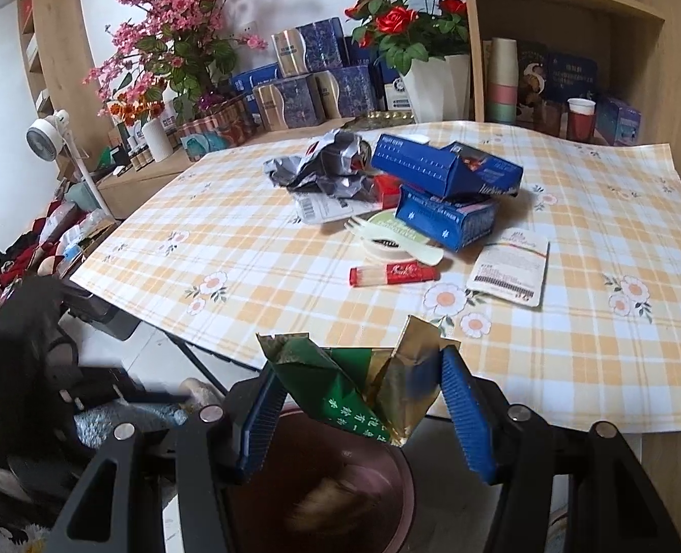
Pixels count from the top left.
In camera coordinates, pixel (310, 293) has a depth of 32cm.
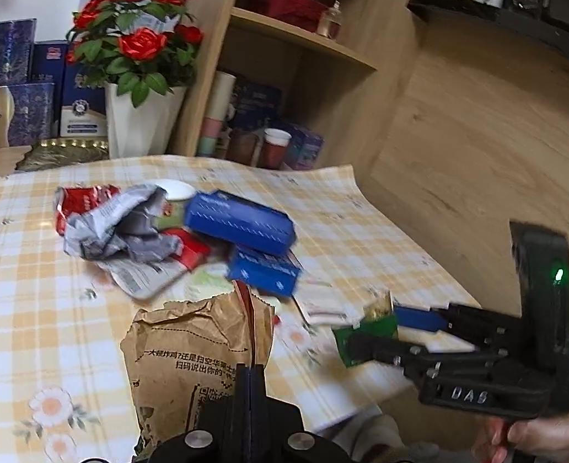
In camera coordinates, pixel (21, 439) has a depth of 16cm.
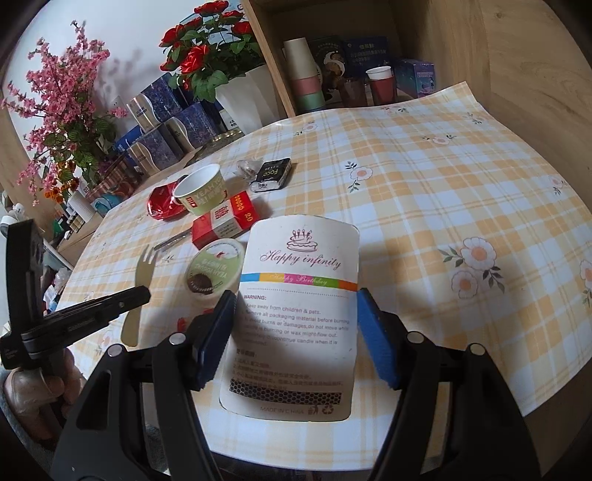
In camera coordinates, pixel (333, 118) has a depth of 44cm.
